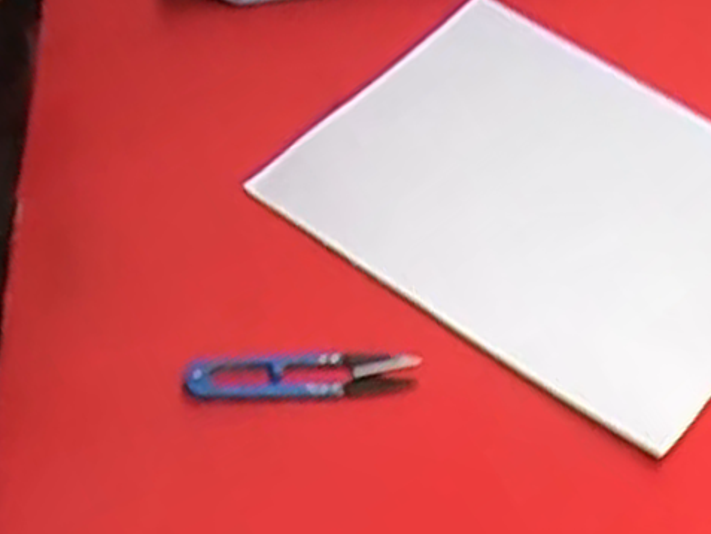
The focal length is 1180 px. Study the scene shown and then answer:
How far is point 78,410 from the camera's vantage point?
0.541 m

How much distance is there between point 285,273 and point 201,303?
0.043m

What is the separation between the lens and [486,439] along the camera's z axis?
0.537 m

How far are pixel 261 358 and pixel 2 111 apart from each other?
38.6 centimetres

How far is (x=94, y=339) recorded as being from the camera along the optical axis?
1.846 ft

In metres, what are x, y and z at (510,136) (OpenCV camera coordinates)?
(0.084, -0.071, 0.636)

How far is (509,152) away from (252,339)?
0.176 m

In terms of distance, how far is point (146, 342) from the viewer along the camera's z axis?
561 mm

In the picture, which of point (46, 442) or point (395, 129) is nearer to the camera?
point (46, 442)

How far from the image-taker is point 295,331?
0.559 metres

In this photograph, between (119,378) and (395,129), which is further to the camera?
(395,129)

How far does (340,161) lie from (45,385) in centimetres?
19.2

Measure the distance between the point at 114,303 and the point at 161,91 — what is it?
0.485 feet

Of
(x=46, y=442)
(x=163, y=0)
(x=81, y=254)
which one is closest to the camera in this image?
(x=46, y=442)

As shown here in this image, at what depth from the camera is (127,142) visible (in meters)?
0.642

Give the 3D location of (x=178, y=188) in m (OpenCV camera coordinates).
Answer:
(-0.092, -0.041, 0.635)

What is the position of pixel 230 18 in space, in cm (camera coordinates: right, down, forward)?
(-7.2, -14.5, 70.2)

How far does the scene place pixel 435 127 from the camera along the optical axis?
2.106 ft

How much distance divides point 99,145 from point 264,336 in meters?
0.155

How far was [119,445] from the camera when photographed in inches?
21.32

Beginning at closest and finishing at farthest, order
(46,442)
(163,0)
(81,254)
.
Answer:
(46,442), (81,254), (163,0)

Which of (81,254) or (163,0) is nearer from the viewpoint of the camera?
(81,254)

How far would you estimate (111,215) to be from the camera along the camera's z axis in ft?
2.018
